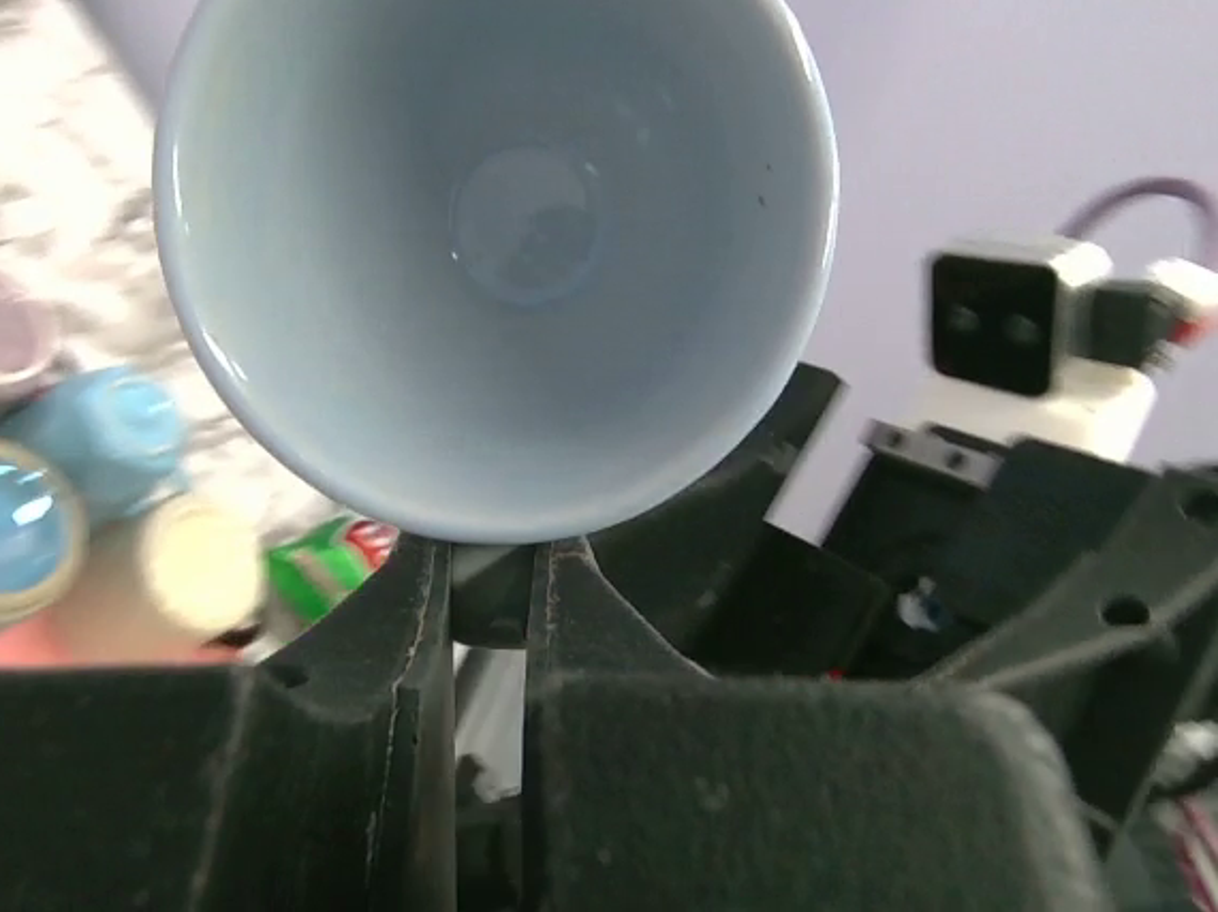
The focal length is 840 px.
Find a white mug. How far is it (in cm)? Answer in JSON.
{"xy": [498, 156], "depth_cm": 14.5}
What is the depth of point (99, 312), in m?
0.596
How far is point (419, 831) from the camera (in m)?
0.082
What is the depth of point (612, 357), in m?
0.135
